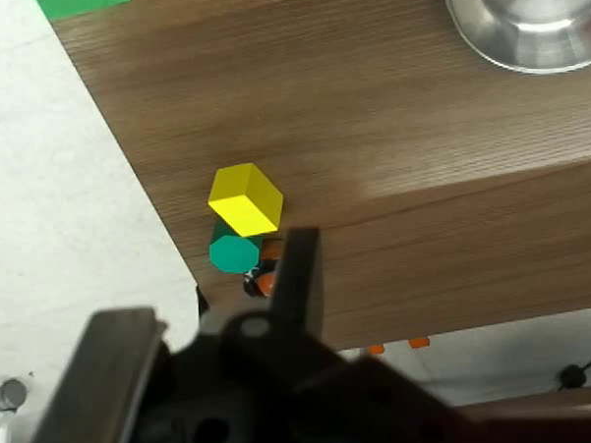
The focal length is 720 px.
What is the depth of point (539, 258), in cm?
58.9
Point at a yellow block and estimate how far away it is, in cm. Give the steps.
Position in the image: (245, 199)
Endpoints: (218, 170), (275, 230)
Apparent size = √((275 - 218)² + (230 - 170)²) = 83 px
Actual size ≈ 6.2 cm
Distance = focal length · actual size / apparent size = 720 · 6.2 / 83 = 53.8 cm
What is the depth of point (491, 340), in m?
1.633
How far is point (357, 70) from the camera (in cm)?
49.1
